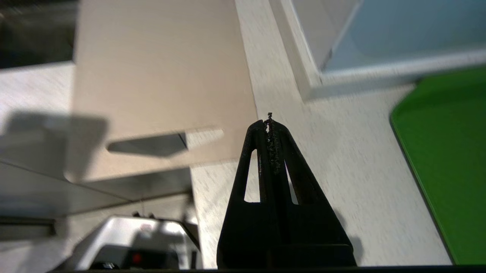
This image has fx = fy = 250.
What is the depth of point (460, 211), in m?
0.29
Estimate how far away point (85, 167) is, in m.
0.29
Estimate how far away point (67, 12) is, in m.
0.63
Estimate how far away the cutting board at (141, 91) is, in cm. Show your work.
Physical span ≈ 23.4 cm
Endpoints: (74, 91), (251, 91)
Span in pixels = 251 - 74 = 177 px
Depth = focal length · physical span / span in pixels = 250 · 23.4 / 177 = 33.1 cm
